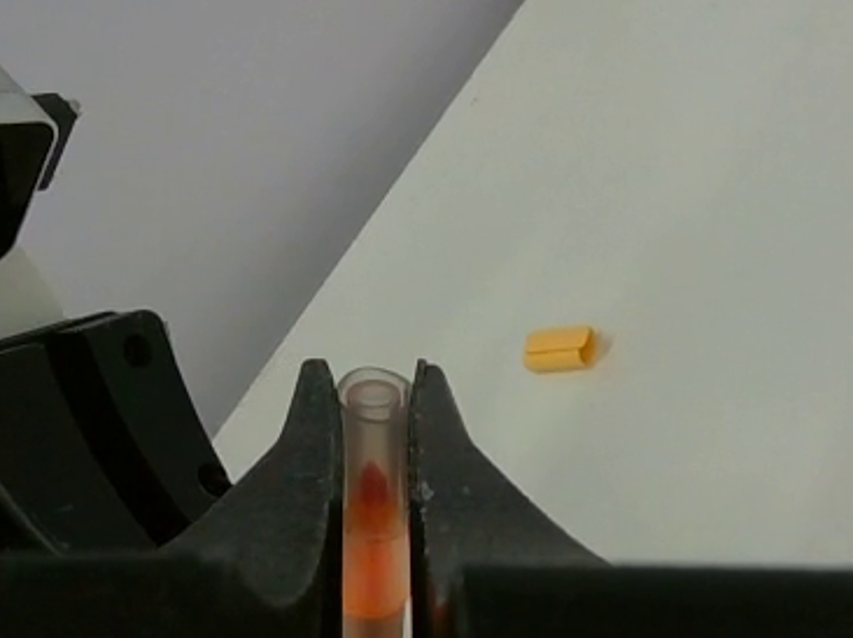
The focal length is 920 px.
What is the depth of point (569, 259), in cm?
56.7
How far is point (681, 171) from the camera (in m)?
0.55
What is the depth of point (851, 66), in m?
0.51
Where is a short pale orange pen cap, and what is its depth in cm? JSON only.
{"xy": [562, 348], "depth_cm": 49.9}
